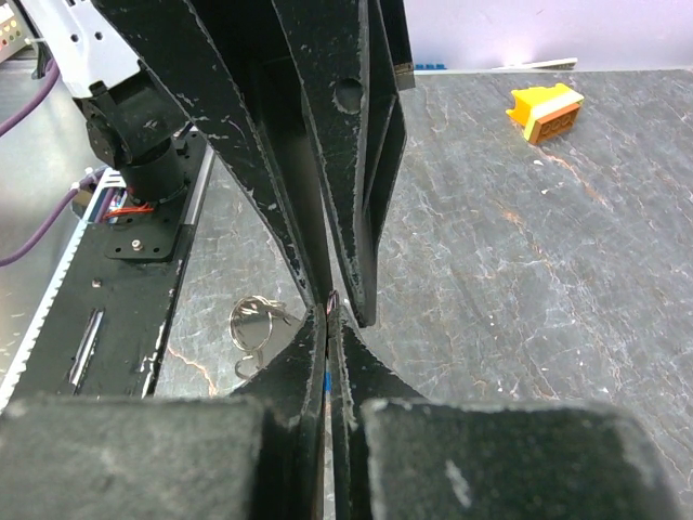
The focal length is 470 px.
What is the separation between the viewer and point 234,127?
125 millimetres

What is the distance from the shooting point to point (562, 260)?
0.46 m

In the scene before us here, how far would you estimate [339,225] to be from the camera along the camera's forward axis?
0.14 metres

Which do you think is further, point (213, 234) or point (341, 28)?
point (213, 234)

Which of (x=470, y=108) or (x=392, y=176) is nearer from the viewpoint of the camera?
(x=392, y=176)

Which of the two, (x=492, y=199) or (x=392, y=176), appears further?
(x=492, y=199)

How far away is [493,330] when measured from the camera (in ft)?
1.36

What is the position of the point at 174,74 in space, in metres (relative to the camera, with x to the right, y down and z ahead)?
(-0.042, -0.046, 0.114)

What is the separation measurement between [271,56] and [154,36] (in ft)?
0.10

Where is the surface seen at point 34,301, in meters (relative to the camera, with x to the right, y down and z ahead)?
(-0.301, 0.040, 0.440)

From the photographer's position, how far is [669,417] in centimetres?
36.8

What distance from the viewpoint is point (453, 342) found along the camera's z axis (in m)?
0.41

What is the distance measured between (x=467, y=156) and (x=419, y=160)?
5.7 centimetres

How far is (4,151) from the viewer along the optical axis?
22.73 inches

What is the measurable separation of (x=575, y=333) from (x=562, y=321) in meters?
0.01

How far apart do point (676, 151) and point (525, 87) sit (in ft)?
0.64

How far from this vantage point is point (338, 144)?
0.13 m

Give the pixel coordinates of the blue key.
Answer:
(327,379)
